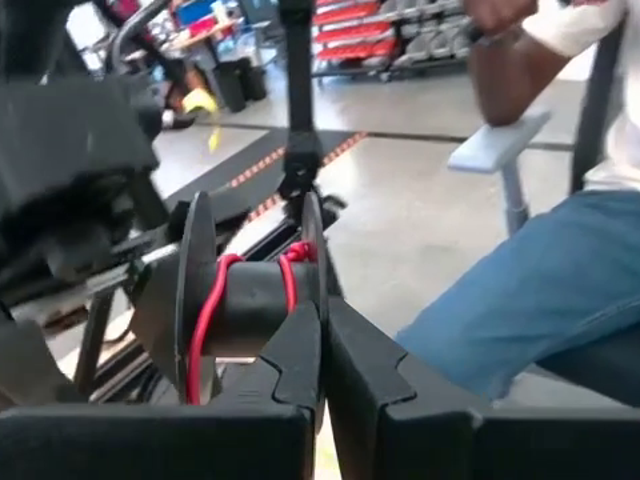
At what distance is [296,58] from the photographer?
25.16 inches

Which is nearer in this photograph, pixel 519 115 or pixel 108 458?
pixel 108 458

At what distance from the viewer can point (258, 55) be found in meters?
4.796

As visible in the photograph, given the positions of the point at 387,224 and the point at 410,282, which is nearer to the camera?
the point at 410,282

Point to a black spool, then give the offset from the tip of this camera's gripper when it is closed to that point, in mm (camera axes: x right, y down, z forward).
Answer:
(242, 310), offset (-21, -2, 3)

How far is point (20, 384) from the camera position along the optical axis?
128mm

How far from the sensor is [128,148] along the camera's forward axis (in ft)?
0.439

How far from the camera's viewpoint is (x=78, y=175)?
0.122m

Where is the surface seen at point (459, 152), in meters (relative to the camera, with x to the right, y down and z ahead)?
(0.274, -0.173, 0.885)

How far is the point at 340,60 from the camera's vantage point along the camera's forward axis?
383.8 cm

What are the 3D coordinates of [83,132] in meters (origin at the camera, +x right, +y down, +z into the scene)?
(-0.072, -0.033, 0.125)

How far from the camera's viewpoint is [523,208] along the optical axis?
0.979 m

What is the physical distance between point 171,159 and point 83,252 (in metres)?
3.904

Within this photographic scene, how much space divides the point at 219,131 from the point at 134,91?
4.097 metres

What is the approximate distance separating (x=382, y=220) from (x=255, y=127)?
2144mm

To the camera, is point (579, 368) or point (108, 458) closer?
point (108, 458)

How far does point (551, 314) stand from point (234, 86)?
13.899 feet

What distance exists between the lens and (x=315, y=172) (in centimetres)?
70.5
